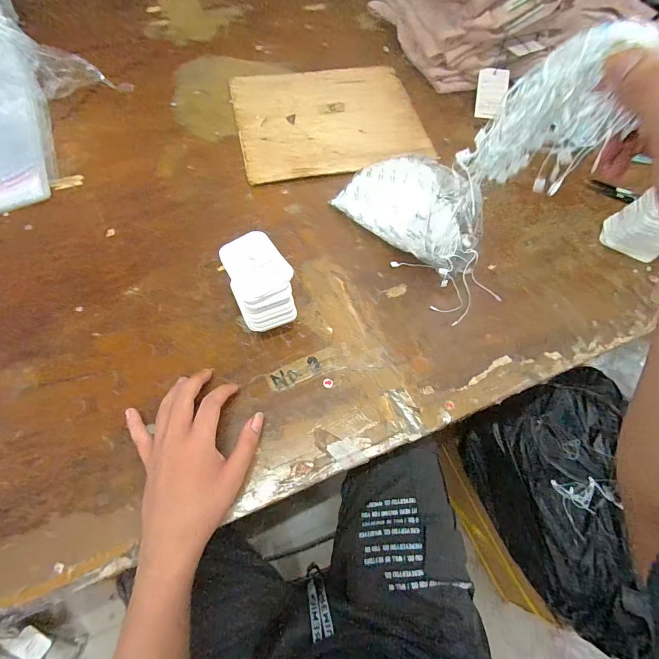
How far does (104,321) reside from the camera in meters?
0.419

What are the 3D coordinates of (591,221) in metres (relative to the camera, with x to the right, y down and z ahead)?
(0.372, -0.153, 0.518)

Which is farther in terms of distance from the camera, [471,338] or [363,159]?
[363,159]

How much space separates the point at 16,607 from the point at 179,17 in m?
0.905

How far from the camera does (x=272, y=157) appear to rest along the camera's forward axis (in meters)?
0.533

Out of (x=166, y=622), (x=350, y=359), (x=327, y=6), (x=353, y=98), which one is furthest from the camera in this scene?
(x=327, y=6)

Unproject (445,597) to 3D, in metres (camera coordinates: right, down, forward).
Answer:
(0.131, 0.305, 0.415)

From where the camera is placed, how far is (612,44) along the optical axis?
0.186m

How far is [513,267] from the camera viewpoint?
0.483m

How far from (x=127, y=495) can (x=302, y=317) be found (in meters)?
0.248

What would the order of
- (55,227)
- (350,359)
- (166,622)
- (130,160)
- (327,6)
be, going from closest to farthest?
(166,622) → (350,359) → (55,227) → (130,160) → (327,6)

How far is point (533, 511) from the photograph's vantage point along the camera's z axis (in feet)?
2.354

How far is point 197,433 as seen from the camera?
0.320 metres

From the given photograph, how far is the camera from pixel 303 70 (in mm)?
628

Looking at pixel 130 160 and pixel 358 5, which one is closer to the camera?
pixel 130 160

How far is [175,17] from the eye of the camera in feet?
2.260

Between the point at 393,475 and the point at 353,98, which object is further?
the point at 353,98

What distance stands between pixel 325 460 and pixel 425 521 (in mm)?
192

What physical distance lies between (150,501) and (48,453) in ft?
0.443

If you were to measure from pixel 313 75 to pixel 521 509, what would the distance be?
0.910 metres

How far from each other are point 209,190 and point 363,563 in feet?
1.722

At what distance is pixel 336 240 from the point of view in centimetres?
48.2

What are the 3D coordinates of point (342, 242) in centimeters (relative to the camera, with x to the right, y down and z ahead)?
(1.8, -11.4, 48.0)
